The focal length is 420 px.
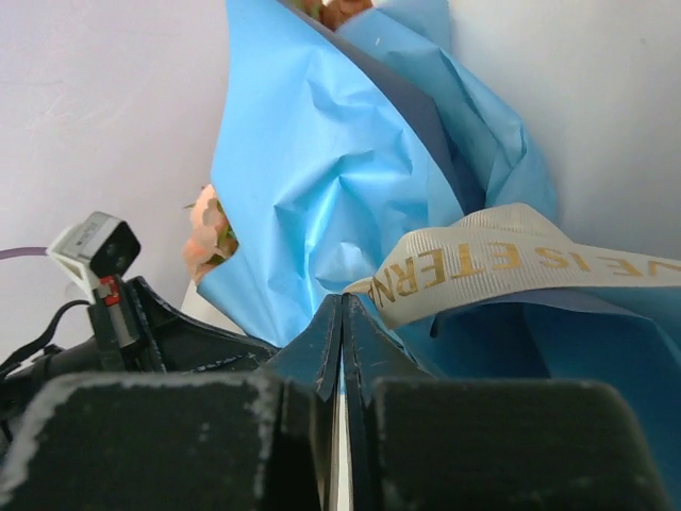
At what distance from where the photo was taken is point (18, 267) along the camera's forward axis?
465mm

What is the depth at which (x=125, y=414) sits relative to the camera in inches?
1.30

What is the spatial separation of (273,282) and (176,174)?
37.4 centimetres

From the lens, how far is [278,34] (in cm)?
20.5

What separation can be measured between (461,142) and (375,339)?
6.77 inches

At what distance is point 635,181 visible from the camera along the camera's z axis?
18.1cm

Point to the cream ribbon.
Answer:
(500, 256)

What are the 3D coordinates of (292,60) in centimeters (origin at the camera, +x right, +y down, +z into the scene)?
(-2.5, -9.3, 20.5)

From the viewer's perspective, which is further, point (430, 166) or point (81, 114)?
point (81, 114)

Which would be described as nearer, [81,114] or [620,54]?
[620,54]

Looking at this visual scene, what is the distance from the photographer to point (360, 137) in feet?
0.64

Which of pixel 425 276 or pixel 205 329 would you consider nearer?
pixel 425 276

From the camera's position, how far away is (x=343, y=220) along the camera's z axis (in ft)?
0.66

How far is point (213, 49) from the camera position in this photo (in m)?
0.53

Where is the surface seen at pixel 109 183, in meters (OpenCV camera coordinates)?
(-0.279, -0.079, 0.496)

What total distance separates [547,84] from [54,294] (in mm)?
542

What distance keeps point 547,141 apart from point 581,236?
0.06 m

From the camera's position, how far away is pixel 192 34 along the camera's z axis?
51.0 centimetres
